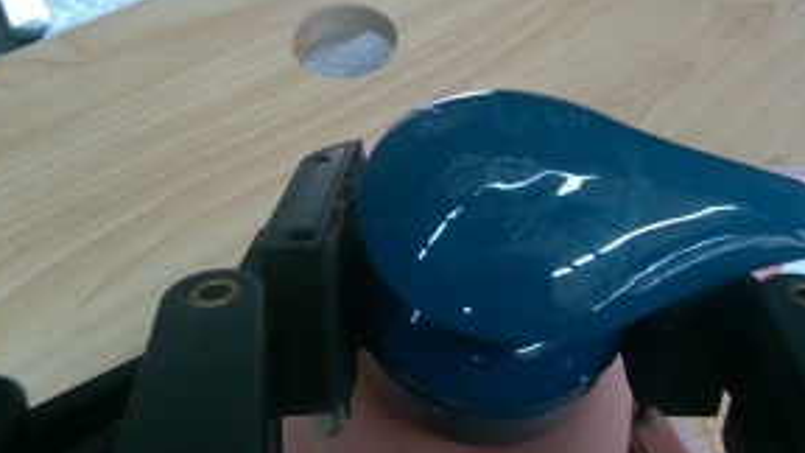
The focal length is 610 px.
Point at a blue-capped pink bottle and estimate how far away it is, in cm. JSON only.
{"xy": [557, 244], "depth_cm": 7.3}
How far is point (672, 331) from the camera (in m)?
0.080
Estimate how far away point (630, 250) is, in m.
0.073
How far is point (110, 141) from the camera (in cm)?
25.6
